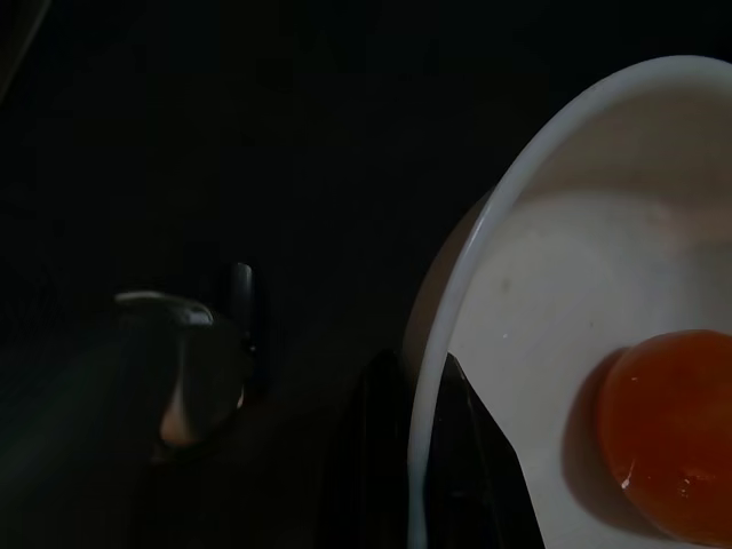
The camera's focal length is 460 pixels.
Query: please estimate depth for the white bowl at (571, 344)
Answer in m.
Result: 0.13 meters
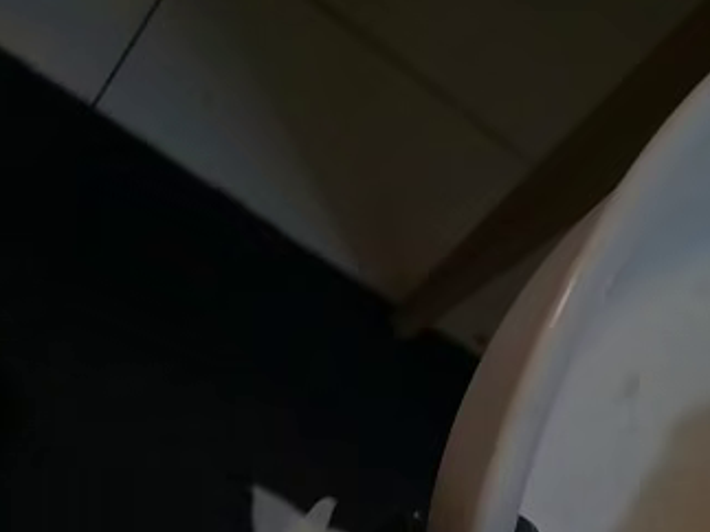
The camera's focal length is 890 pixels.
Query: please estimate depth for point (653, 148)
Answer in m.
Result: 0.08 meters
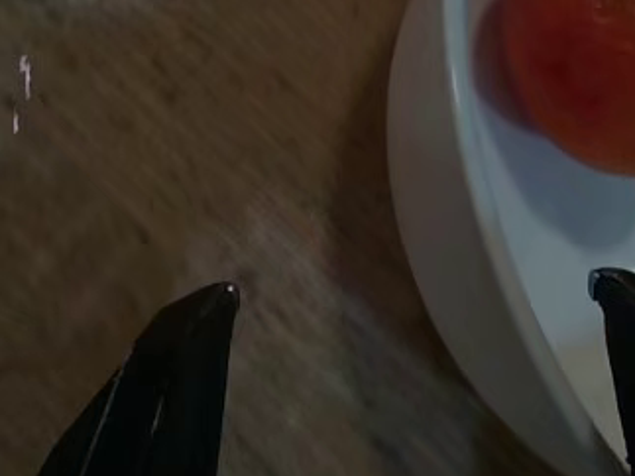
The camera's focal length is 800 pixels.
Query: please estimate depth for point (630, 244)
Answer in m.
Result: 0.18 meters
